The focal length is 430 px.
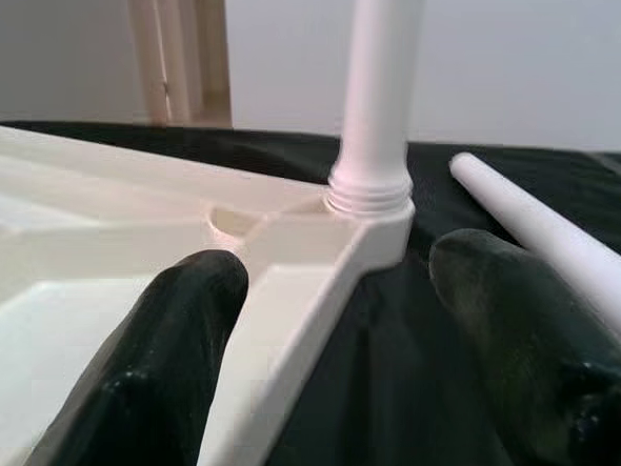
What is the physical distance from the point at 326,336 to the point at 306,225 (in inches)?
3.27

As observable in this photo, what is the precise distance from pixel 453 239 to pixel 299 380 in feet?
0.35

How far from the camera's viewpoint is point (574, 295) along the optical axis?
69mm

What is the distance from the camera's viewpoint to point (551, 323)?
0.208 feet

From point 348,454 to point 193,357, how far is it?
0.361 ft

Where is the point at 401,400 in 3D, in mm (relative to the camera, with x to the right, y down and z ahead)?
(38, 69, 177)

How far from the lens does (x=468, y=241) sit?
3.62 inches

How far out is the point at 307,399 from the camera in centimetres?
17.3

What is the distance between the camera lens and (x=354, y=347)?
203 millimetres

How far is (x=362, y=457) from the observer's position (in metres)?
0.15

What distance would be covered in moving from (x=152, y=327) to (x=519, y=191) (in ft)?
1.11

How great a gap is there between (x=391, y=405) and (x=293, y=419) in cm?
4.1

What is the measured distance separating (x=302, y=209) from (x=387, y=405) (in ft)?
0.49

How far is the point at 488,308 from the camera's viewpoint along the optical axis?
0.246 feet

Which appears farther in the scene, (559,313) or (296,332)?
(296,332)

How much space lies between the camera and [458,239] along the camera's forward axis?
0.316ft

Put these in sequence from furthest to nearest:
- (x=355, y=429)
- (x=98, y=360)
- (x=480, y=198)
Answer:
(x=480, y=198), (x=355, y=429), (x=98, y=360)

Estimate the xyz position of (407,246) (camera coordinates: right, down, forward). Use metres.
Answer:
(0.070, 0.010, 0.307)

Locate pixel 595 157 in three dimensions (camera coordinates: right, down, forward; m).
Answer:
(0.347, -0.093, 0.520)

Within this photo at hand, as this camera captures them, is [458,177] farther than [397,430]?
Yes

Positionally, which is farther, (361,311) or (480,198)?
(480,198)

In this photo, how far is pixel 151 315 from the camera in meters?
0.07

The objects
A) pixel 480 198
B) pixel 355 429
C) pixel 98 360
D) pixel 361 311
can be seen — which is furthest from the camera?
pixel 480 198
